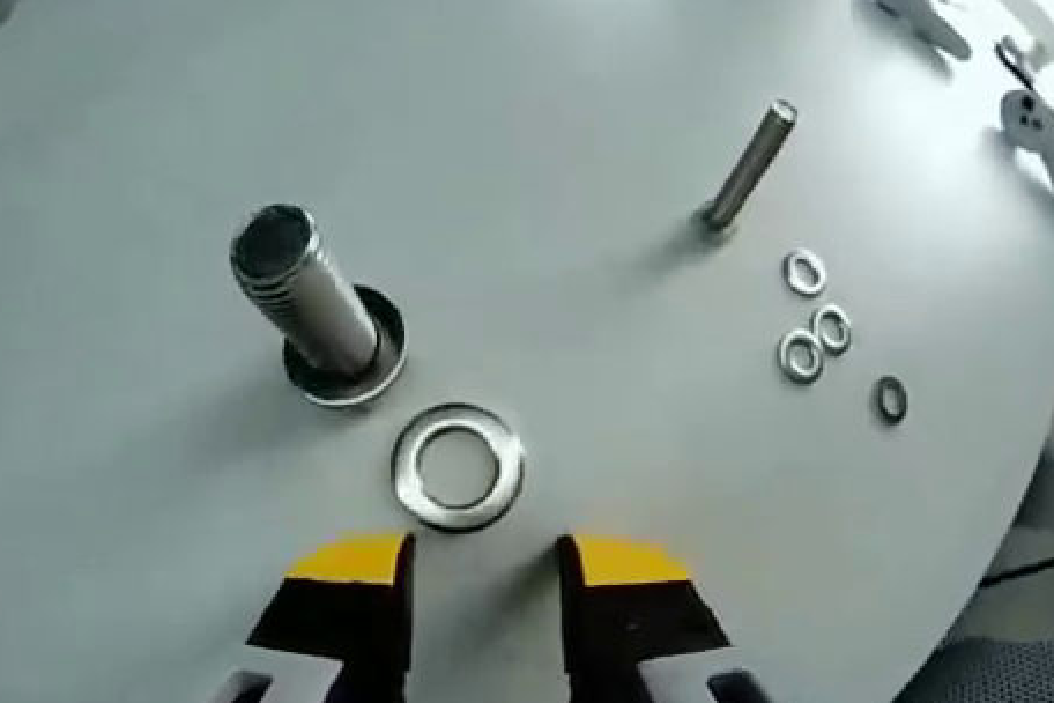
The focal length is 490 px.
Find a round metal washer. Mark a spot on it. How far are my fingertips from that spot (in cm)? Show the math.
Where the fingertips would meet: pixel (469, 510), depth ≈ 12.4 cm
Round metal washer: pixel (449, 417), depth ≈ 13.6 cm
Ahead = object depth − fingertip depth = 13.6 − 12.4 = 1.2 cm
Right of the fingertips ≈ -0.6 cm
Down from the fingertips ≈ -2.4 cm
Distance = √(ahead² + right² + down²) = √(1.2² + (-0.6)² + (-2.4)²) = 2.7 cm
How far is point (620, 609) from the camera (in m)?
0.073
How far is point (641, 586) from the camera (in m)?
0.078
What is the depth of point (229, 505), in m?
0.125
